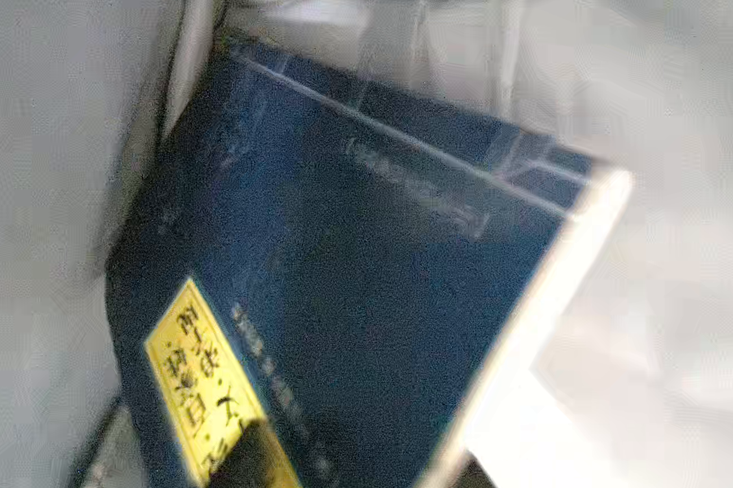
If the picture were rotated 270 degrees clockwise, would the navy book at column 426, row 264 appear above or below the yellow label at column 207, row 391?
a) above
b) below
a

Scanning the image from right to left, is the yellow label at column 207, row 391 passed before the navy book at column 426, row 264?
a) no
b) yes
a

